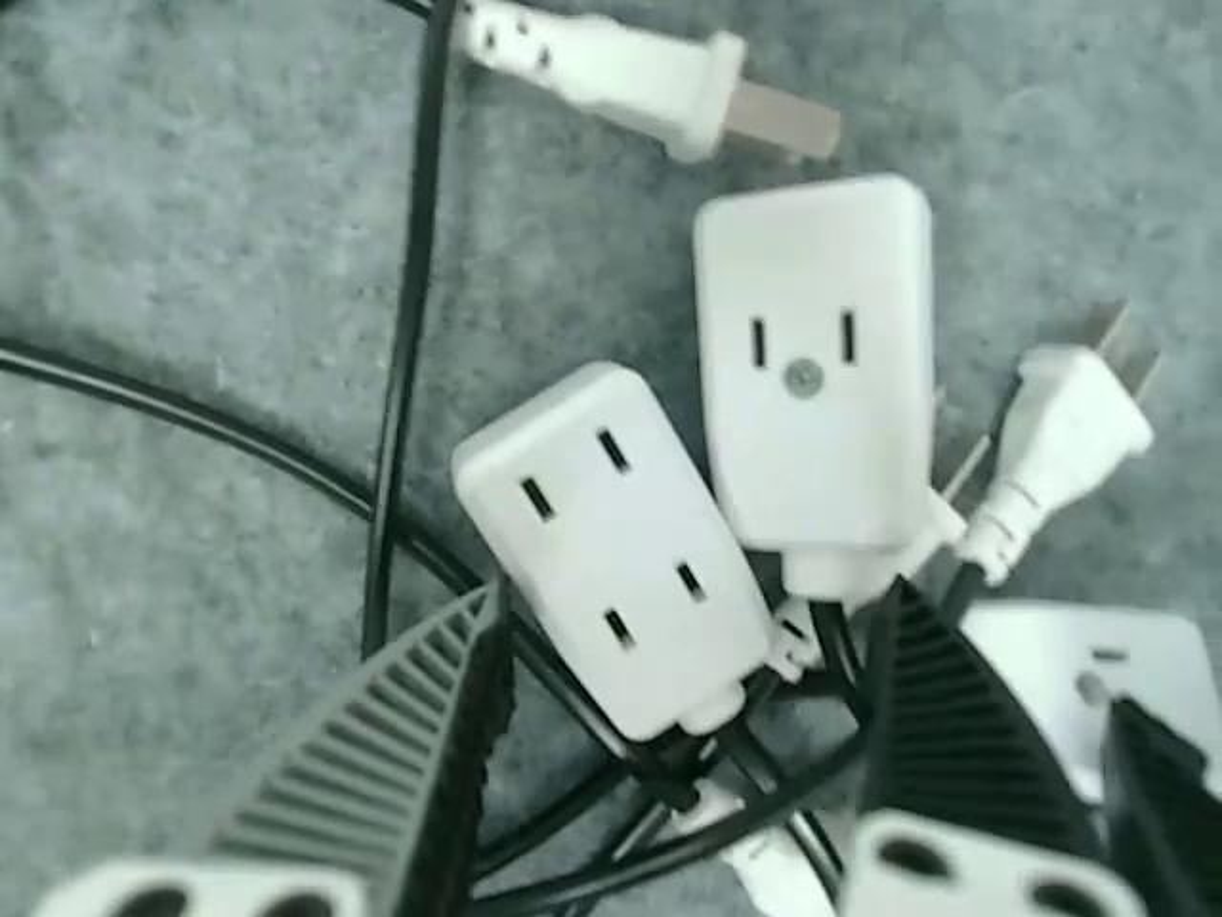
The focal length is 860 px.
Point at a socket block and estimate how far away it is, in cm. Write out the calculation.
Pixel: (602, 547)
Edge pixels: (528, 402), (722, 720)
Apparent span = √((722 - 528)² + (720 - 402)²) = 373 px
True span ≈ 5.6 cm
Distance from the camera = focal length · true span / apparent span = 860 · 5.6 / 373 = 12.9 cm
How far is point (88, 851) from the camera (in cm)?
13.0
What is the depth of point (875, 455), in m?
0.120
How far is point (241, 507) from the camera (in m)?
0.126
